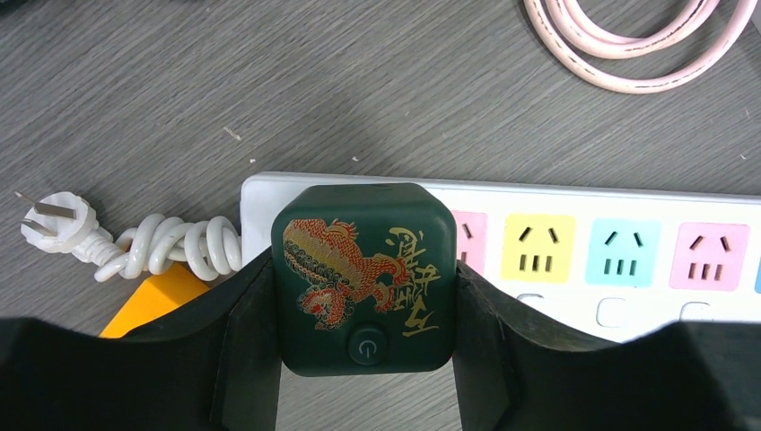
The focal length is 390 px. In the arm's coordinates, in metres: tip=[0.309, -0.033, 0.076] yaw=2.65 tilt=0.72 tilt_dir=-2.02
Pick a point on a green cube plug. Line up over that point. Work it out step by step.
Green cube plug: at (363, 260)
Going straight down, the gripper lands at: (372, 264)
Gap right in the image ≈ 0.000 m
Gap up in the image ≈ 0.011 m
Image right, in the arm's axes = (cos(yaw), sin(yaw)) = (cos(2.65), sin(2.65)) = (-0.882, 0.472)
Image up, in the arm's axes = (-sin(yaw), cos(yaw)) = (-0.472, -0.882)
Move = gap right × image right + gap up × image up = 0.000 × (-0.882, 0.472) + 0.011 × (-0.472, -0.882) = (-0.005, -0.010) m
Goal = tip + move = (0.309, -0.033) + (-0.005, -0.010) = (0.304, -0.043) m
Length of the move = √((-0.005)² + (-0.010)²) = 0.011 m
Lined up to begin with (within 0.02 m)? 0.011 < 0.02, so yes
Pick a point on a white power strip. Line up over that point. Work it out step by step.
White power strip: at (619, 256)
Going straight down, the gripper lands at: (372, 264)
Gap right in the image ≈ 0.118 m
Gap up in the image ≈ -0.007 m (measured parallel to the ground, though from here the point appears above the landing spot)
Image right, in the arm's axes = (cos(yaw), sin(yaw)) = (cos(2.65), sin(2.65)) = (-0.882, 0.472)
Image up, in the arm's axes = (-sin(yaw), cos(yaw)) = (-0.472, -0.882)
Move = gap right × image right + gap up × image up = 0.118 × (-0.882, 0.472) + (-0.007) × (-0.472, -0.882) = (-0.101, 0.062) m
Goal = tip + move = (0.309, -0.033) + (-0.101, 0.062) = (0.208, 0.029) m
Length of the move = √((-0.101)² + 0.062²) = 0.119 m
Lined up to begin with (within 0.02 m)? 0.119 ≥ 0.02, so no
